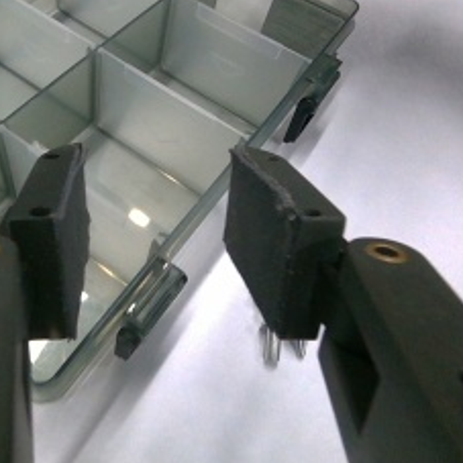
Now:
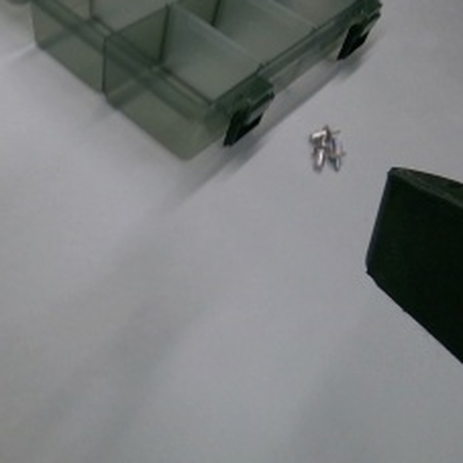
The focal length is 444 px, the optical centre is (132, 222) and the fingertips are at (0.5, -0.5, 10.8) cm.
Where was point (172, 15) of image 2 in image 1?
[2, 144]
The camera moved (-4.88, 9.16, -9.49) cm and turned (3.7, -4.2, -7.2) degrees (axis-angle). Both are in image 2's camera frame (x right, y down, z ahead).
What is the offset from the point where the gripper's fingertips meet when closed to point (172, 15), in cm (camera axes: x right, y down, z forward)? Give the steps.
Same point in image 1: (2, 144)
Lens distortion: small
With the camera's turn undone = (2, 144) rotated by (-3.7, 4.2, 7.2) degrees = (46, 161)
Shift in y = 161 − 15 = 146 px
Pixels from centre = 161 − 222 = -61 px
Depth = (focal length × move down − pixels from centre × move ahead) ÷ shift = (444 × 9.16 − (-61) × (-9.49)) ÷ 146 = (4067.04 − 578.89) ÷ 146 = 3488.15 ÷ 146 = 23.9 cm
Right of the camera = (x − centre x) × depth ÷ focal length = (172 − 132) × 23.9 ÷ 444 = 2.2 cm
Down from the camera = (y − centre y) × depth ÷ focal length = (15 − 222) × 23.9 ÷ 444 = -11.1 cm
From the fingertips = (right, down, depth) − fingertips = (2.2, -11.1, 23.9) − (0.5, -0.5, 10.8) = (1.7, -10.6, 13.1) cm
If I closed now, would that point be between the fingertips? no
